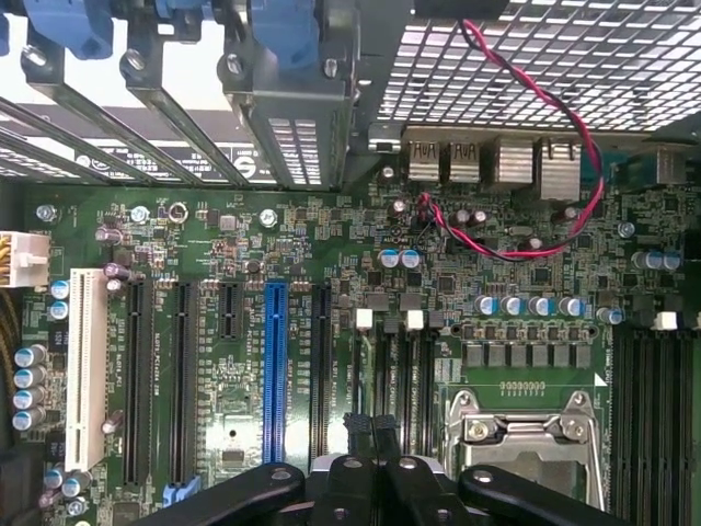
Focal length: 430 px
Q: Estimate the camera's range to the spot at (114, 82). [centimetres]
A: ~9.4 cm
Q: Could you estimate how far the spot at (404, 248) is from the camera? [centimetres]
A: ~20.2 cm
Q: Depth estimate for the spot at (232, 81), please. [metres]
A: ~0.091 m
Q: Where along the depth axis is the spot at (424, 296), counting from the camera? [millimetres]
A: ~202 mm
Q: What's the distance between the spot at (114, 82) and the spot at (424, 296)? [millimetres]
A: ~149 mm
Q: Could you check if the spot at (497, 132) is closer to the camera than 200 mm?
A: Yes
